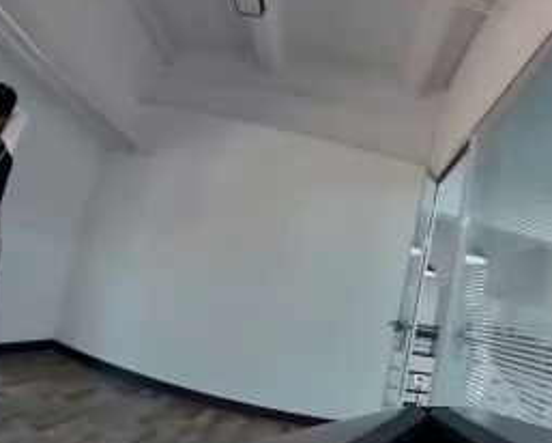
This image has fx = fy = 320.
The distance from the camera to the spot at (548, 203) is 80cm.
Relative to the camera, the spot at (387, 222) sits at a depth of 272cm.
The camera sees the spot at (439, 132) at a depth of 282cm.
